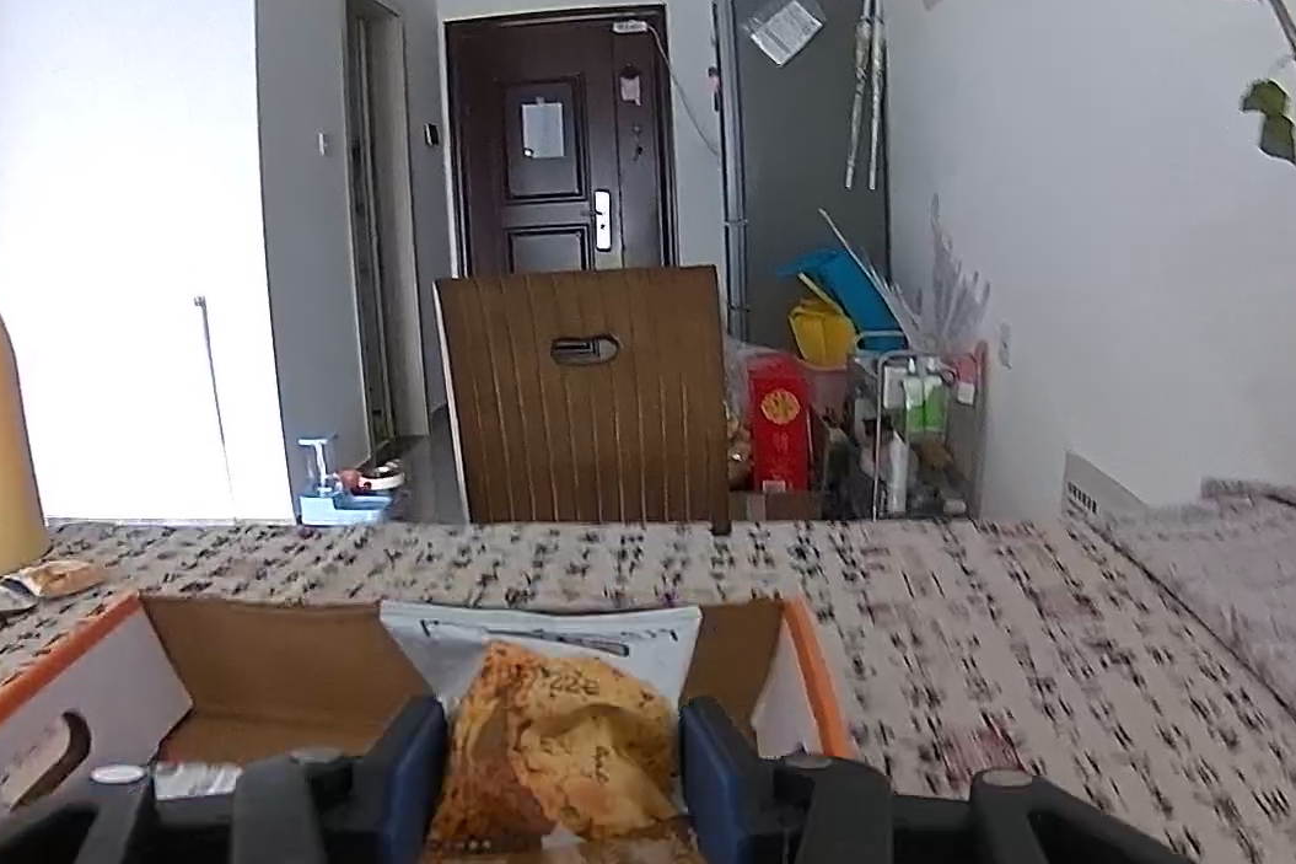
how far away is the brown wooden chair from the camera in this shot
122.8 centimeters

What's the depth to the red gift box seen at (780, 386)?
192.9 centimeters

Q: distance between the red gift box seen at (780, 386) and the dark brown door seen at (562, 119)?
312.8 centimeters

